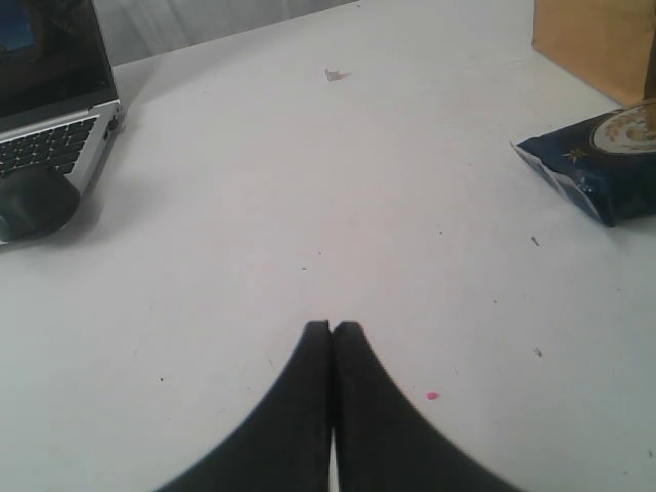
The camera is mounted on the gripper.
For alignment with the spaghetti packet, what lateral step should the arm take? [mm]
Answer:
Right 158 mm
Question for the scene: gripper goes 400 mm ahead in its facing direction — is the spaghetti packet still beyond it? (Y/N)
Answer:
N
